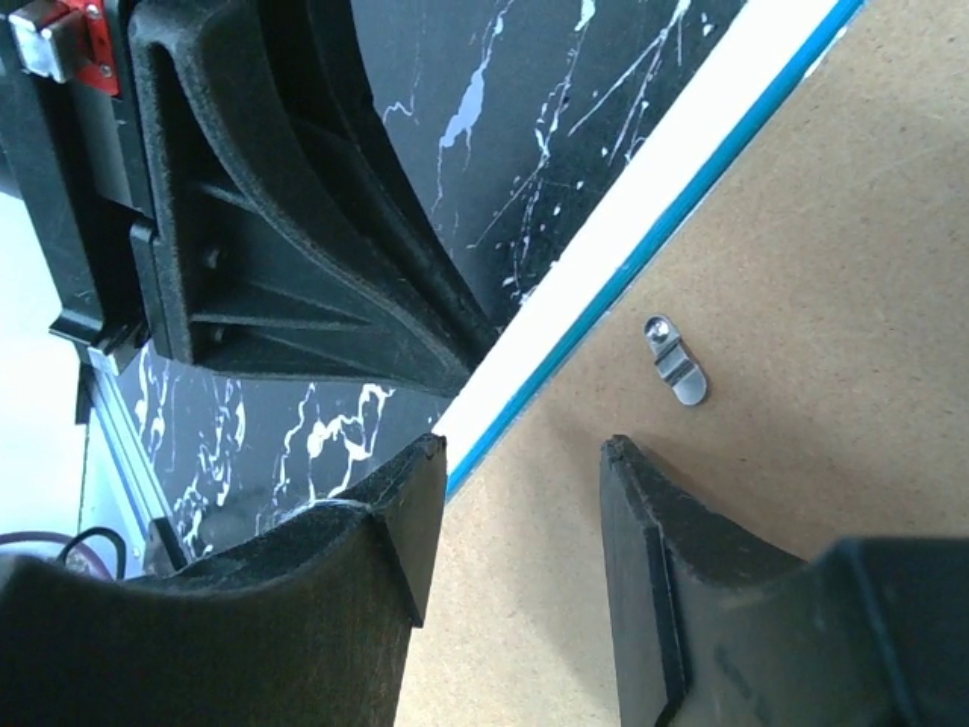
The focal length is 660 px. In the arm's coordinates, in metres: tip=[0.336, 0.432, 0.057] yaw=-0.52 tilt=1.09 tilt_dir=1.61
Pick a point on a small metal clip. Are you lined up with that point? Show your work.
Small metal clip: at (677, 370)
Spot straight below the gripper: (587, 438)
Gap right in the image ≈ 0.028 m
Gap up in the image ≈ 0.018 m
Image right, in the arm's axes = (cos(yaw), sin(yaw)) = (cos(-0.52), sin(-0.52)) = (0.868, -0.497)
Image up, in the arm's axes = (-sin(yaw), cos(yaw)) = (0.497, 0.868)
Move = gap right * image right + gap up * image up = 0.028 * (0.868, -0.497) + 0.018 * (0.497, 0.868) = (0.033, 0.002) m
New position = tip + move = (0.336, 0.432) + (0.033, 0.002) = (0.369, 0.434) m
Length of the move = sqrt(0.033^2 + 0.002^2) = 0.033 m
Lined up (within 0.02 m)? 0.033 >= 0.02, so no
